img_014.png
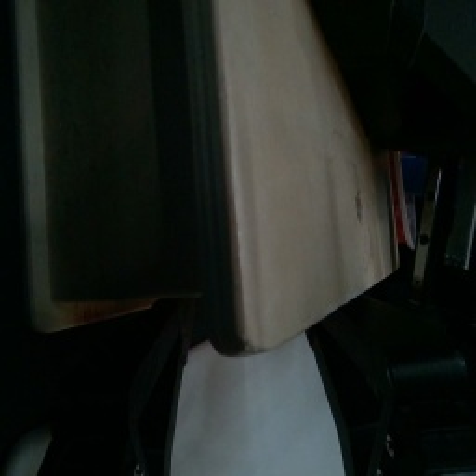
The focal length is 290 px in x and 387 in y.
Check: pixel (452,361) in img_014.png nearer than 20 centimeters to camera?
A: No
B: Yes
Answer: B: Yes
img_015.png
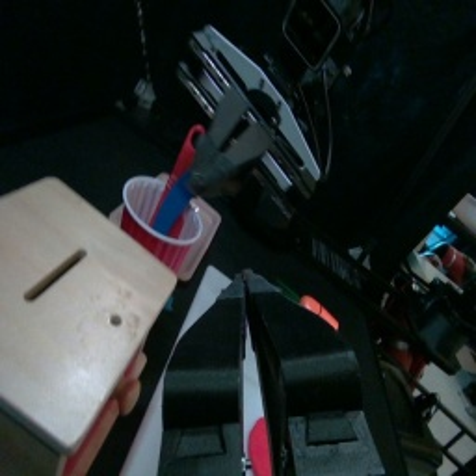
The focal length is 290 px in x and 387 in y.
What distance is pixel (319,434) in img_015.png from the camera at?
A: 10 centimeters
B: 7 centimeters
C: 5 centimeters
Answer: B: 7 centimeters
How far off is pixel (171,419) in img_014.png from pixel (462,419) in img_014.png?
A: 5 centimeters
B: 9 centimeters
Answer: B: 9 centimeters
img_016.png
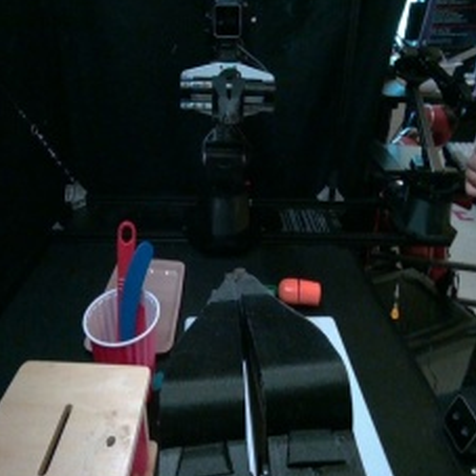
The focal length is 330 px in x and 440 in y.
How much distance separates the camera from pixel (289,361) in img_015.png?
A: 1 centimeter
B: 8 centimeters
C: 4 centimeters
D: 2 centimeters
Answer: B: 8 centimeters
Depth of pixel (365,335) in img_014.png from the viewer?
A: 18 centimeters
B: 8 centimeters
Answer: B: 8 centimeters
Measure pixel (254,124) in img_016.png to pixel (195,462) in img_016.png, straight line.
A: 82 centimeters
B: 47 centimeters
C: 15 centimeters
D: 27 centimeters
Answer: A: 82 centimeters
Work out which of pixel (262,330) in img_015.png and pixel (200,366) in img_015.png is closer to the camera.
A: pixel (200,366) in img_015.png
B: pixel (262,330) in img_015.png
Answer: A: pixel (200,366) in img_015.png
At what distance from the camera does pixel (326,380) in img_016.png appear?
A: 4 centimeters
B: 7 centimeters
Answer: B: 7 centimeters
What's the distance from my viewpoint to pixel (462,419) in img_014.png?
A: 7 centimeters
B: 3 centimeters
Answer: A: 7 centimeters
